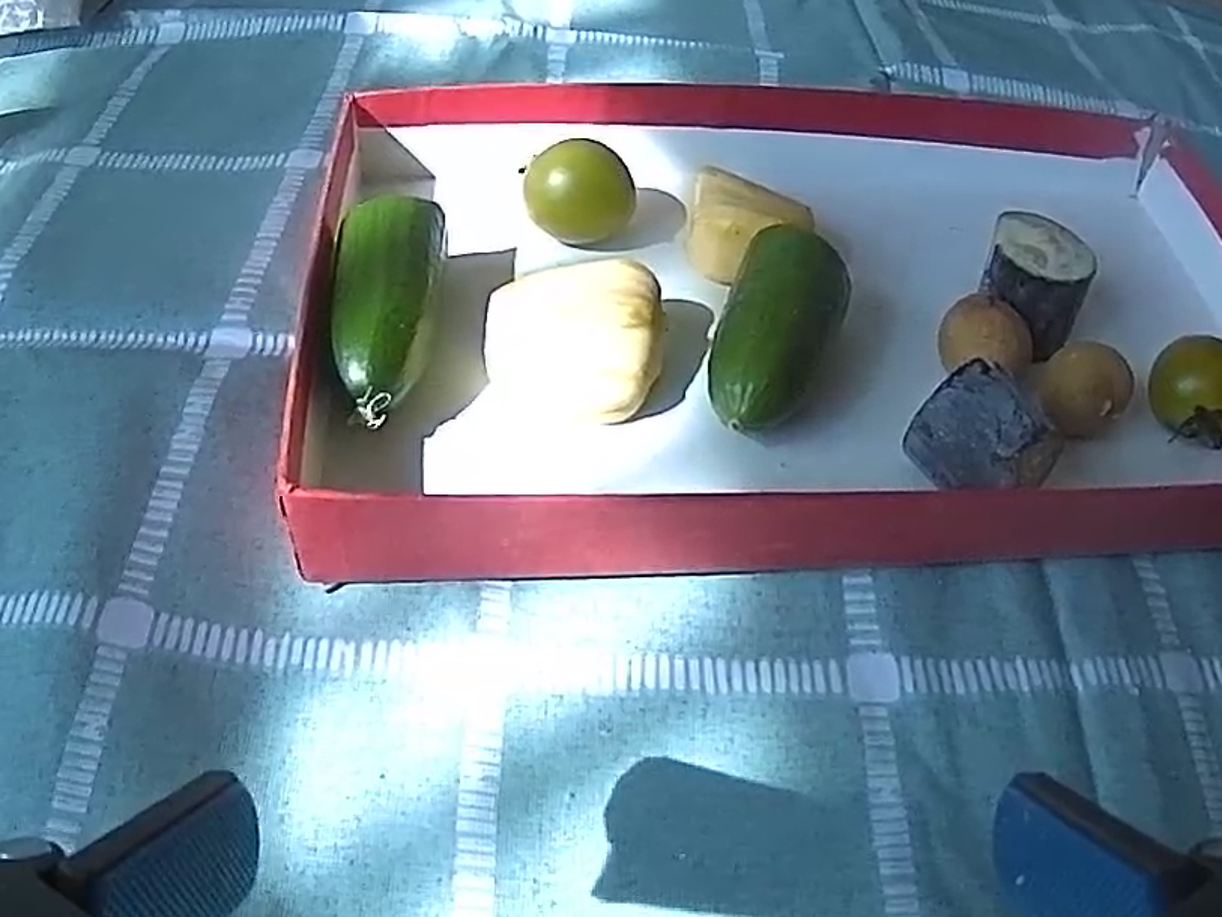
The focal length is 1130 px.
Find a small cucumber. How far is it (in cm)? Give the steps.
Position in the image: (783, 311)
Endpoints: (723, 309), (827, 351)
Span in the image = √((827 − 723)² + (351 − 309)²) = 112 px
Physical span ≈ 3.1 cm
Depth = focal length × physical span / span in the image = 1130 × 3.1 / 112 = 31.3 cm
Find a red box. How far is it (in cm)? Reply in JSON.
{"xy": [892, 169], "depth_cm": 39.5}
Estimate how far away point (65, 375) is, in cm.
30.5
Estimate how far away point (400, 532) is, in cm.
25.1
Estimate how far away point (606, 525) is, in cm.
25.7
